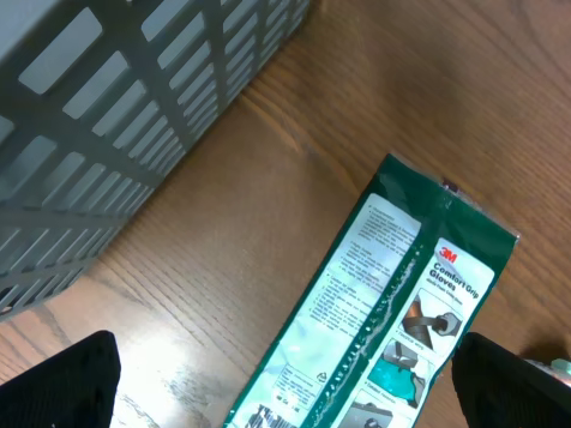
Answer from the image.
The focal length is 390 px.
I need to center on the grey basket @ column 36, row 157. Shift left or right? Left
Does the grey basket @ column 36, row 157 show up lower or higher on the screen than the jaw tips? Higher
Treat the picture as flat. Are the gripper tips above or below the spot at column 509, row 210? Below
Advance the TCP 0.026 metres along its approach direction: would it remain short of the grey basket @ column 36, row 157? Yes
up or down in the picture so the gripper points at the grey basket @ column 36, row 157 Up
